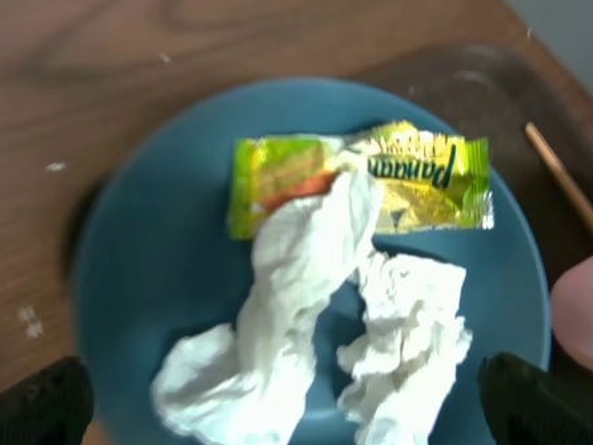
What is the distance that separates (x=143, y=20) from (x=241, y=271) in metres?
0.184

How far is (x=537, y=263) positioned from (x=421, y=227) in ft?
0.169

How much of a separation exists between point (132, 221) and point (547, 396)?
177mm

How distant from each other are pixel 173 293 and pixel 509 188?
0.663 feet

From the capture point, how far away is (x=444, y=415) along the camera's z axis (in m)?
0.197

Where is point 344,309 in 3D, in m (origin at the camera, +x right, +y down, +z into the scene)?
(0.025, 0.045, 0.225)

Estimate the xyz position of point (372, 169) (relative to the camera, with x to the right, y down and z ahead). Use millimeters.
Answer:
(35, -24, 203)

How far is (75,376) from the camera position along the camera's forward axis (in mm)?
88

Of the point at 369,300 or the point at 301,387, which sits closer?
the point at 301,387

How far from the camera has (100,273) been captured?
0.184 metres

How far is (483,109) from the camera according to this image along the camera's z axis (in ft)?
0.913

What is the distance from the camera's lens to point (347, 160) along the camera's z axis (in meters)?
0.206

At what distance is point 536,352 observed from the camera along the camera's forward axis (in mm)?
182

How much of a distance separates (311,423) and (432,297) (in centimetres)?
8.4

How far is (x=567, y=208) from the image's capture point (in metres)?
0.259

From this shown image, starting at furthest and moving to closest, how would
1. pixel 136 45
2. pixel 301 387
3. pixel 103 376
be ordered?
pixel 136 45, pixel 301 387, pixel 103 376

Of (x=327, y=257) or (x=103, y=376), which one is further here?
(x=327, y=257)

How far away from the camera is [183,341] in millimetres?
195

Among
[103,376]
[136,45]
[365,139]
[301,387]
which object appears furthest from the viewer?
[136,45]

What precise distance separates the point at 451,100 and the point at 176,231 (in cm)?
18.9

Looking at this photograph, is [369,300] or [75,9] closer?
[369,300]

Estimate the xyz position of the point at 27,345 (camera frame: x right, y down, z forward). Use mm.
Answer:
(-135, 62, 210)

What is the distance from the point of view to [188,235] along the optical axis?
224mm
